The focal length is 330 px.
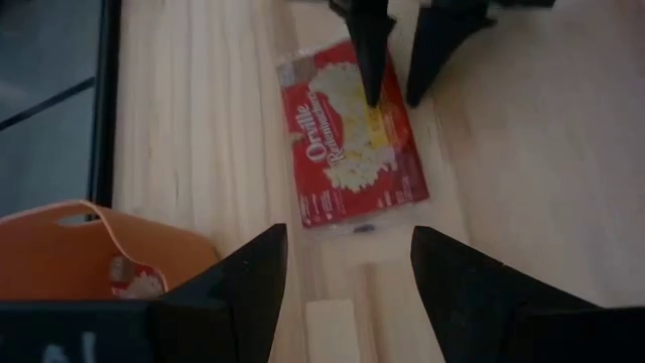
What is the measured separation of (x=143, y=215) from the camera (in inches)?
14.31

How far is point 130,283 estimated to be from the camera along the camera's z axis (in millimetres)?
339

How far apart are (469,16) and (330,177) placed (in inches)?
5.89

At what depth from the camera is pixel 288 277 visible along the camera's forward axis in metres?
0.28

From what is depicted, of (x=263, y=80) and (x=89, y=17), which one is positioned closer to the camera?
(x=263, y=80)

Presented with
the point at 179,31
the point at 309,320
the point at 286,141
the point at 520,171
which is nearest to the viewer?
the point at 520,171

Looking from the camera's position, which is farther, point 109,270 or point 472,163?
point 109,270

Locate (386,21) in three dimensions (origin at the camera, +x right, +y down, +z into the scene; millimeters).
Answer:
(42, -109, 218)

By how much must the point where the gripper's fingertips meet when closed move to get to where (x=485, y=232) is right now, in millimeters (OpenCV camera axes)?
(101, 14, 116)

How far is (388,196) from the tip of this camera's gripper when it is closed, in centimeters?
14.3

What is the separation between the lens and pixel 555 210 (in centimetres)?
21.1

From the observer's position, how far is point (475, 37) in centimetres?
25.3

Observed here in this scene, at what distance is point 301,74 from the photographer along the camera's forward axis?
0.30 metres

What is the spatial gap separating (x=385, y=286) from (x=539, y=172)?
0.13 m

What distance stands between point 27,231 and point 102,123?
184 millimetres

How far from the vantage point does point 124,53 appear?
0.44 metres

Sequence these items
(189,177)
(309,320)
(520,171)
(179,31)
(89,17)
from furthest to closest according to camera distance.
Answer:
1. (89,17)
2. (179,31)
3. (189,177)
4. (309,320)
5. (520,171)

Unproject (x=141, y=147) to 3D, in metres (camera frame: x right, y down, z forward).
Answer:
(-0.219, -0.044, 0.388)

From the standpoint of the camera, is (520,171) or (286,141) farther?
(286,141)

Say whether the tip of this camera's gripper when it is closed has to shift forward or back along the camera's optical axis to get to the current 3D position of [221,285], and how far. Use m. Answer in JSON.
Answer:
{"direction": "back", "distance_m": 0.045}

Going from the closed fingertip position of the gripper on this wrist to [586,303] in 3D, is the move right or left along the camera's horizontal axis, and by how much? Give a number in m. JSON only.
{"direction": "right", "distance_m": 0.039}

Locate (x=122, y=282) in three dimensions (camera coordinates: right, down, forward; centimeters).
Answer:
(-21.5, 10.5, 34.3)

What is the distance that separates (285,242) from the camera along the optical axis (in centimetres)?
10.1

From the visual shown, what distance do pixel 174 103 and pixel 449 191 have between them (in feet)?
1.04

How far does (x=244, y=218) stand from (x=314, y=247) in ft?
0.26

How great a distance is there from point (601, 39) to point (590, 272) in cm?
15.5

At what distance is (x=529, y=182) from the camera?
0.22 metres
